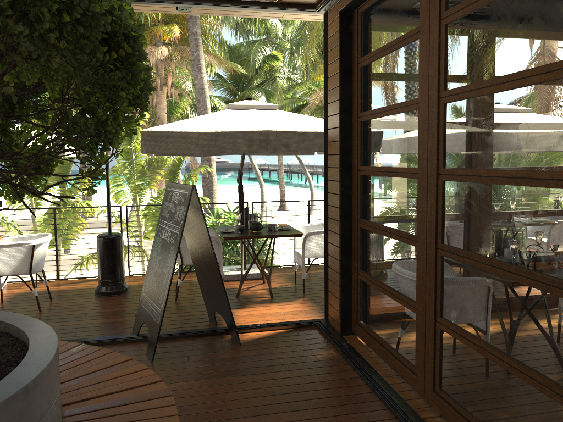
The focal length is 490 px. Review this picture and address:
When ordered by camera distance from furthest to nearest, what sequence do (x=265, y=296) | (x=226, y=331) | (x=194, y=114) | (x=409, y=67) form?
(x=194, y=114) > (x=265, y=296) > (x=226, y=331) > (x=409, y=67)

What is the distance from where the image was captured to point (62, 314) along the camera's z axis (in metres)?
5.12

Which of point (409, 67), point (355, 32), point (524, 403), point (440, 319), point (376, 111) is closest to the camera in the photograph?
point (524, 403)

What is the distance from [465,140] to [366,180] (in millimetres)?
1417

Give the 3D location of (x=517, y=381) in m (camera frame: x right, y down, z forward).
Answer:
(1.12, 0.85, 2.31)

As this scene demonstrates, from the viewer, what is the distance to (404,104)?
332 cm

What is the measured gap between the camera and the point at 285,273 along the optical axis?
682 cm

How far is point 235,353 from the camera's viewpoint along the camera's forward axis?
13.2 ft

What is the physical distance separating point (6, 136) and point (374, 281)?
276 cm

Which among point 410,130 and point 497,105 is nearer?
point 497,105

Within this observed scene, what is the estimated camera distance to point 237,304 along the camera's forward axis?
5383 mm

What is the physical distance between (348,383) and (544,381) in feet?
5.16

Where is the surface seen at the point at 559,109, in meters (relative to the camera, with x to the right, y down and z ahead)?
(1.15, -0.38, 2.01)

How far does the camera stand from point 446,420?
2952 millimetres

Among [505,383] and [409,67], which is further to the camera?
[409,67]

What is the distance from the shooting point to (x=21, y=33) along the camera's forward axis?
1033mm

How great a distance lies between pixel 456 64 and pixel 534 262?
3.89 feet

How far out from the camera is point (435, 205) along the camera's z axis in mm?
2938

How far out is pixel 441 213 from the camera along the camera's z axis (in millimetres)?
2900

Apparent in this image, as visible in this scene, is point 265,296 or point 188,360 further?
point 265,296

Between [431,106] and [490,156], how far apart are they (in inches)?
24.6

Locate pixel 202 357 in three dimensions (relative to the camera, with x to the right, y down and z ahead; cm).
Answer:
(-64, 126, 393)

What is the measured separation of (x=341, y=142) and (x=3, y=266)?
372 cm
